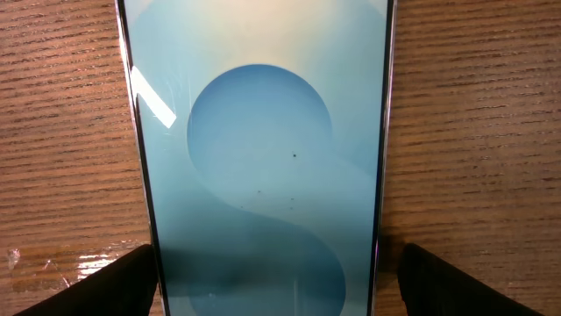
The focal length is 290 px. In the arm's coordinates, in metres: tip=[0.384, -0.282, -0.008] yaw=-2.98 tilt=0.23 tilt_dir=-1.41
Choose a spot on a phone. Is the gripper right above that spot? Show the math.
Phone: pixel (259, 74)
Where the gripper would land: (278, 259)
Gap right in the image: about -0.004 m
Gap up in the image: about 0.059 m
Image right, in the arm's axes = (cos(yaw), sin(yaw)) = (cos(-2.98), sin(-2.98)) = (-0.987, -0.161)
Image up, in the arm's axes = (-sin(yaw), cos(yaw)) = (0.161, -0.987)
Move = gap right * image right + gap up * image up = -0.004 * (-0.987, -0.161) + 0.059 * (0.161, -0.987) = (0.013, -0.058) m
Goal = tip + move = (0.384, -0.282) + (0.013, -0.058) = (0.397, -0.340) m
Length of the move = sqrt(0.013^2 + (-0.058)^2) = 0.059 m
Lined up (within 0.02 m)? 0.059 >= 0.02, so no
